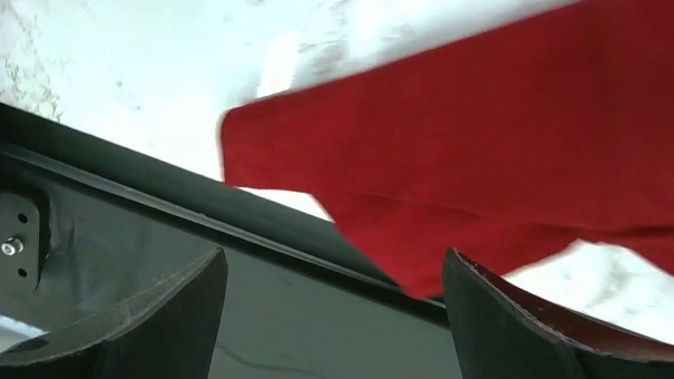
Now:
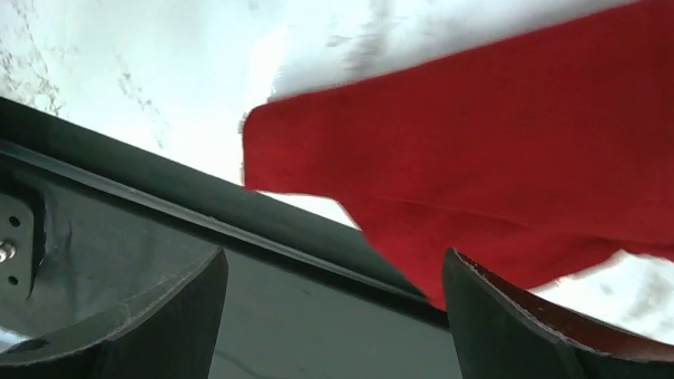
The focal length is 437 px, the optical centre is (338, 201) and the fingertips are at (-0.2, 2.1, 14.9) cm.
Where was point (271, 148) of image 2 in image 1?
[247, 147]
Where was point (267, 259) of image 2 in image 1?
[252, 252]
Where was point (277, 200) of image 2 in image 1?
[258, 195]
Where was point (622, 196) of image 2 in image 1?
[571, 186]
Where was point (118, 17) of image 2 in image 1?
[110, 31]
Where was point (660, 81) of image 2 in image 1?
[596, 78]
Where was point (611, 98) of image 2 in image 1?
[553, 94]
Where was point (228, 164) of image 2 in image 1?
[207, 162]
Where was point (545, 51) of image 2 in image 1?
[493, 51]
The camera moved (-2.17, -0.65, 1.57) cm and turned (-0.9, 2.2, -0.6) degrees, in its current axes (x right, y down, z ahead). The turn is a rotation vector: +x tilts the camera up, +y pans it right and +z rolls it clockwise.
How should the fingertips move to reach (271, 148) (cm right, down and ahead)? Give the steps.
Same point in image 1: (247, 147)
Lens distortion: small
Without the rotation = (247, 147) rotated by (0.9, -2.2, 0.6) degrees = (230, 138)
Disparity in x = 230 - 271 = -41 px
Pixels from centre = 230 - 338 = -108 px
Depth = (focal length · move right - pixels from centre · move ahead) / disparity = (437 · (-2.17) - (-108) · 1.57) / (-41) = (-948.29 - (-169.56)) / (-41) = -778.73 / (-41) = 19.0 cm
Right of the camera = (x - centre x) · depth / focal length = (271 - 338) · 19.0 / 437 = -2.9 cm
Down from the camera = (y - centre y) · depth / focal length = (148 - 201) · 19.0 / 437 = -2.3 cm
Offset = (right, down, depth) - fingertips = (-2.9, -2.3, 19.0) - (-0.2, 2.1, 14.9) = (-2.7, -4.4, 4.1) cm
Between the fingers? no
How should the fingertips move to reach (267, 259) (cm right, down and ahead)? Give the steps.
Same point in image 1: (252, 252)
Lens distortion: small
Without the rotation = (252, 252) rotated by (0.9, -2.2, 0.6) degrees = (234, 244)
Disparity in x = 234 - 267 = -33 px
Pixels from centre = 234 - 338 = -104 px
Depth = (focal length · move right - pixels from centre · move ahead) / disparity = (437 · (-2.17) - (-104) · 1.57) / (-33) = (-948.29 - (-163.28)) / (-33) = -785.01 / (-33) = 23.8 cm
Right of the camera = (x - centre x) · depth / focal length = (267 - 338) · 23.8 / 437 = -3.9 cm
Down from the camera = (y - centre y) · depth / focal length = (259 - 201) · 23.8 / 437 = 3.2 cm
Offset = (right, down, depth) - fingertips = (-3.9, 3.2, 23.8) - (-0.2, 2.1, 14.9) = (-3.7, 1.1, 8.9) cm
Between the fingers? no
